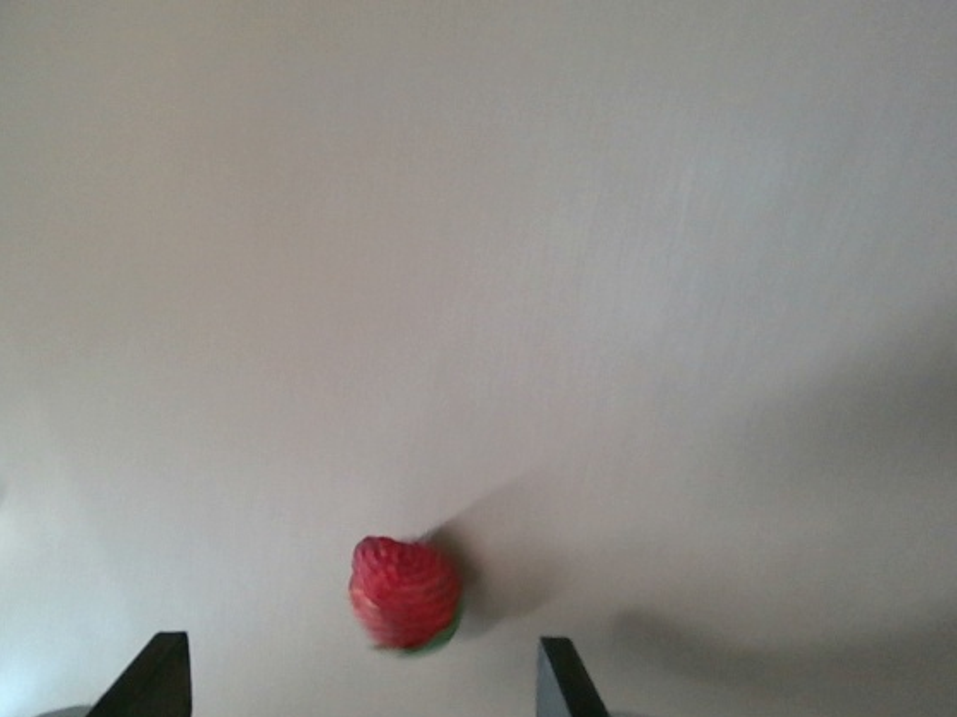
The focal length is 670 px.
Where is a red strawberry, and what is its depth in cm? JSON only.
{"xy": [405, 587], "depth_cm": 18.9}
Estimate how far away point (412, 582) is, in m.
0.189
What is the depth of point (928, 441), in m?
0.126
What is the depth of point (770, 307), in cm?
13.9
